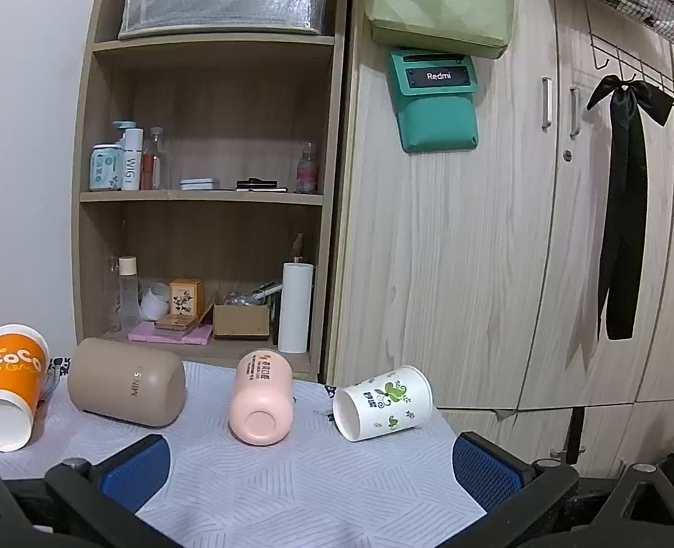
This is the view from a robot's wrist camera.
Which has more distance from the camera: the orange paper cup at 11,384 or the surface at 144,36? Tell me briefly.
Answer:
Farther: the surface at 144,36
What's the distance to the pink cup at 262,398 from the camera position (millimeters)? Tell me briefly.
Answer:
Roughly 375 mm.
Report the depth value at the tan cup at 126,382. (in millimeters) Tell me briefly.
Answer:
Maybe 362 mm.
Distance from camera: which is greater, the surface at 443,510 or the surface at 522,419? Answer in a sentence.
Answer:
It's the surface at 522,419.
